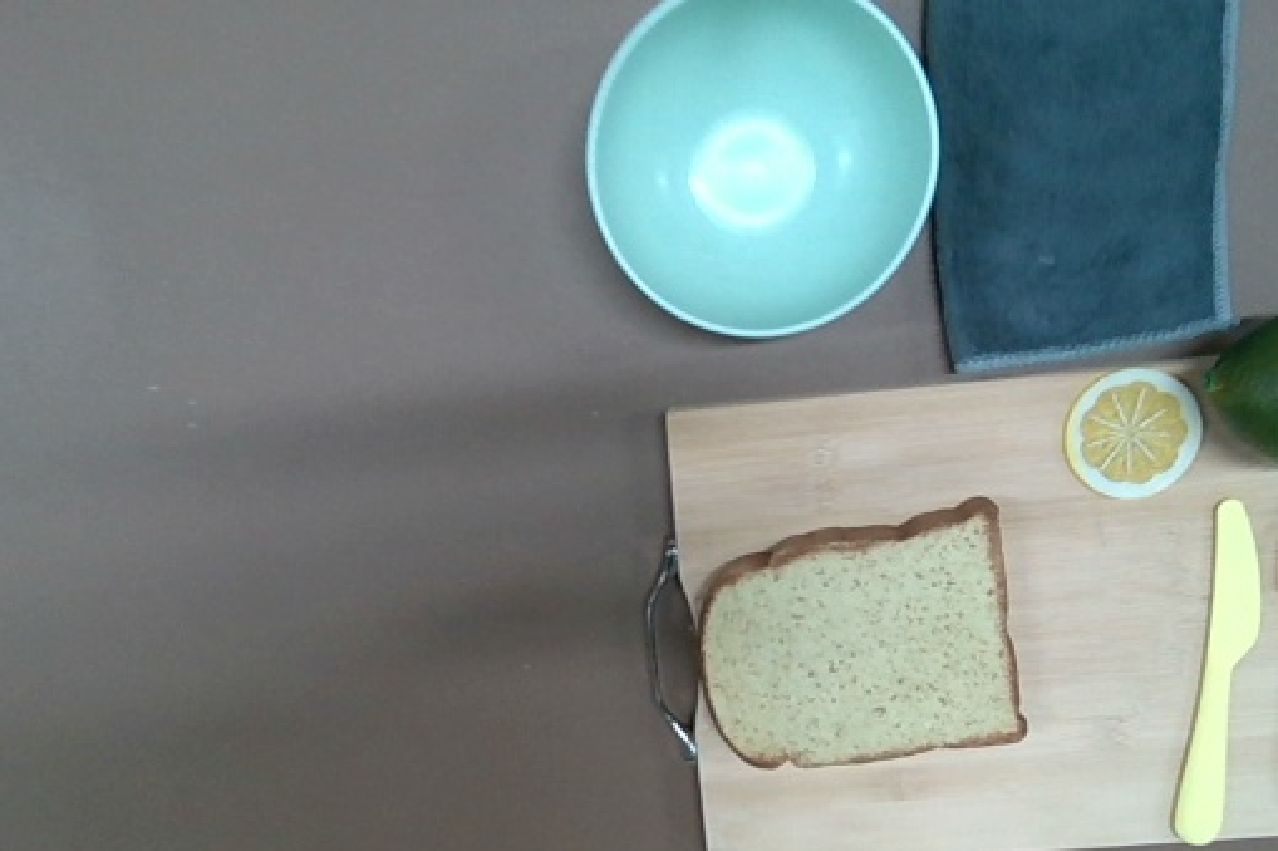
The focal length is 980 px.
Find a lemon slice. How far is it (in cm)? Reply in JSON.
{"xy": [1131, 440], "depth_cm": 42.7}
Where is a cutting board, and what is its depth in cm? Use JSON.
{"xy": [1108, 578], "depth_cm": 44.8}
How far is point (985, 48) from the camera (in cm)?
39.8
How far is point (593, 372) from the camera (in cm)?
44.5
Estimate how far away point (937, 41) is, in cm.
39.8
